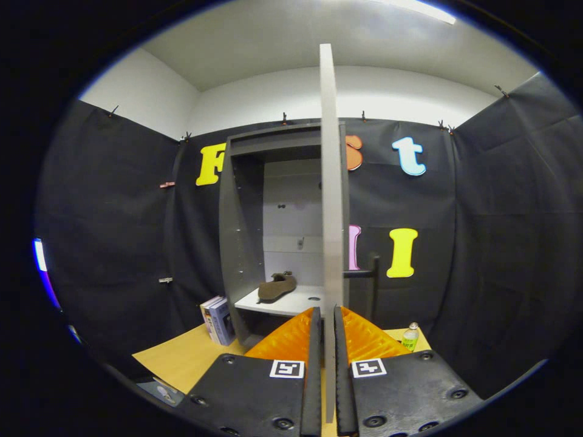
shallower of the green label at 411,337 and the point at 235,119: The green label at 411,337
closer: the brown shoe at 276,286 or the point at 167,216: The brown shoe at 276,286
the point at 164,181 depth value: 109.6 cm
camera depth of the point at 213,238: 106.3 cm
